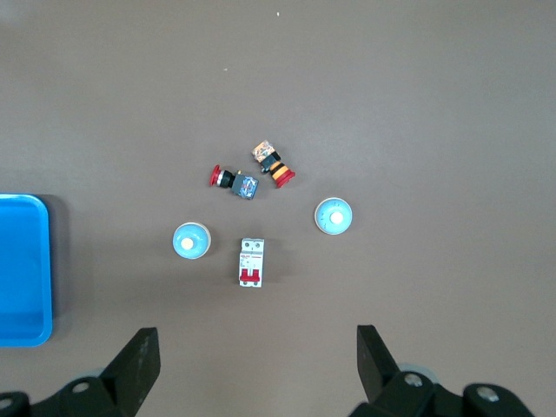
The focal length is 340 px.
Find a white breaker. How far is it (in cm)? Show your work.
Pixel: (251, 263)
Endpoints: (238, 262), (262, 263)
Size in pixels = √((262 − 238)² + (263 − 262)²) = 24 px
Actual size ≈ 3.7 cm
Depth = focal length × actual size ÷ size in pixels = 340 × 3.7 ÷ 24 = 52.4 cm
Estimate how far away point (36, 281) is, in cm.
59.0
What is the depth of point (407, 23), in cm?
56.6
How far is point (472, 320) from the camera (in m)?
0.61
